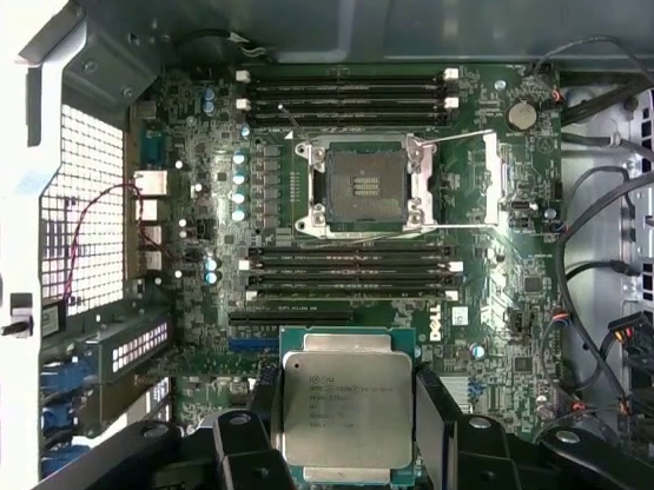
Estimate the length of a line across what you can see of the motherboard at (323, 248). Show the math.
Actual span ≈ 29.5 cm
Edge pixels: (142, 246), (551, 252)
Span in pixels = √((551 − 142)² + (252 − 246)²) = 409 px
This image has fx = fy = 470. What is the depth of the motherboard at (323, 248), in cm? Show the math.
Depth = focal length × actual span ÷ span in pixels = 470 × 29.5 ÷ 409 = 33.9 cm
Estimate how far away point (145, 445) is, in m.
0.093
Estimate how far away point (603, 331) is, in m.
0.351
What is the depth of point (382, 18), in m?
0.274
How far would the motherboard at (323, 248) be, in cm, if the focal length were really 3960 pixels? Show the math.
Depth = focal length × actual span ÷ span in pixels = 3960 × 29.5 ÷ 409 = 285.6 cm
